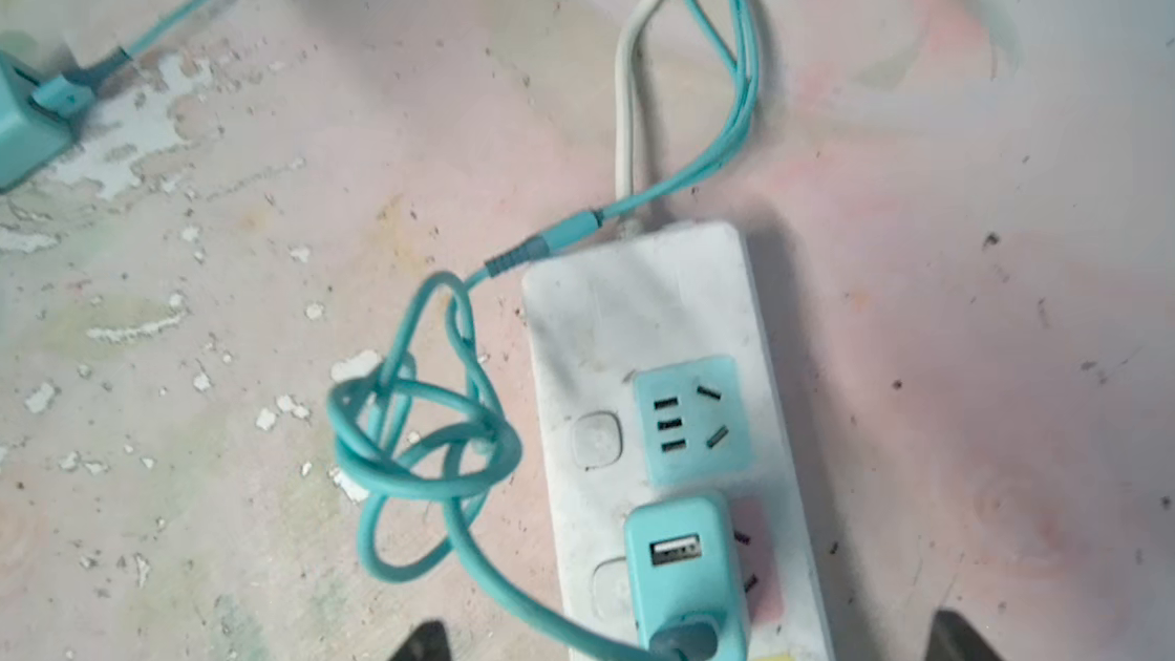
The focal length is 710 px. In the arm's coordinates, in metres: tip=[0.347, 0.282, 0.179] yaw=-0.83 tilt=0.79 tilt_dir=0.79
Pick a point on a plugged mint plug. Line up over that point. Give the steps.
Plugged mint plug: pixel (686, 588)
Spot straight below the gripper: (690, 582)
Error right in the image ≈ -0.001 m
Error up in the image ≈ -0.002 m
Image right, in the arm's axes = (cos(yaw), sin(yaw)) = (cos(-0.83), sin(-0.83)) = (0.675, -0.738)
Image up, in the arm's axes = (-sin(yaw), cos(yaw)) = (0.738, 0.675)
Move = error right × image right + error up × image up = -0.001 × (0.675, -0.738) + (-0.002) × (0.738, 0.675) = (-0.002, -0.001) m
Target = tip + move = (0.347, 0.282) + (-0.002, -0.001) = (0.345, 0.281) m
Length of the move = √((-0.002)² + (-0.001)²) = 0.002 m
Lined up before the move (within 0.02 m)? 0.002 < 0.02, so yes
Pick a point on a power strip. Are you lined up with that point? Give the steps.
Power strip: pixel (602, 311)
Spot straight below the gripper: (690, 582)
Error right in the image ≈ -0.030 m
Error up in the image ≈ 0.074 m
Image right, in the arm's axes = (cos(yaw), sin(yaw)) = (cos(-0.83), sin(-0.83)) = (0.675, -0.738)
Image up, in the arm's axes = (-sin(yaw), cos(yaw)) = (0.738, 0.675)
Move = error right × image right + error up × image up = -0.030 × (0.675, -0.738) + 0.074 × (0.738, 0.675) = (0.034, 0.072) m
Target = tip + move = (0.347, 0.282) + (0.034, 0.072) = (0.381, 0.354) m
Length of the move = √(0.034² + 0.072²) = 0.080 m
Lined up (within 0.02 m)? 0.080 ≥ 0.02, so no
